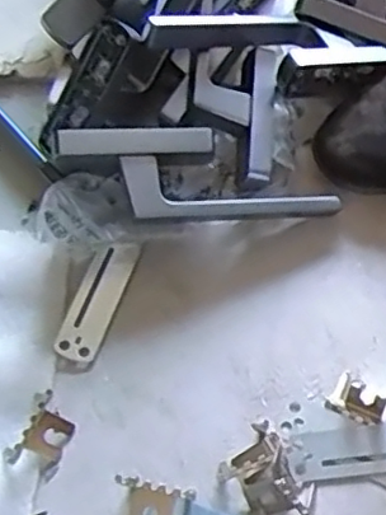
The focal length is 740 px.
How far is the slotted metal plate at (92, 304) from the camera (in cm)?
48.0
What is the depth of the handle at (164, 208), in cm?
47.3
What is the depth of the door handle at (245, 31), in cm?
50.2
